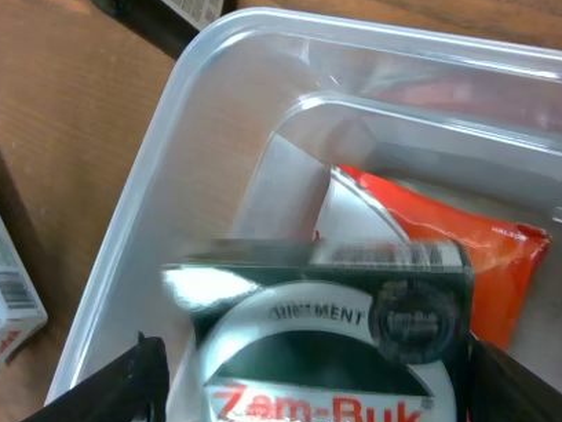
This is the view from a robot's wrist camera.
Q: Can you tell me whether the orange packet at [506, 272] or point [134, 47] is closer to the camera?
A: orange packet at [506, 272]
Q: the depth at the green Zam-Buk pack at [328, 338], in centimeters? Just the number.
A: 8.4
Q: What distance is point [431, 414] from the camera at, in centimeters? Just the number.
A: 8.0
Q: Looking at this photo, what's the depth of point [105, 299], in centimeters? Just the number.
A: 9.6
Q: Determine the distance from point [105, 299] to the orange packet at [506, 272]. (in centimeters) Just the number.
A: 9.9
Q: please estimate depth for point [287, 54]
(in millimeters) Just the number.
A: 94
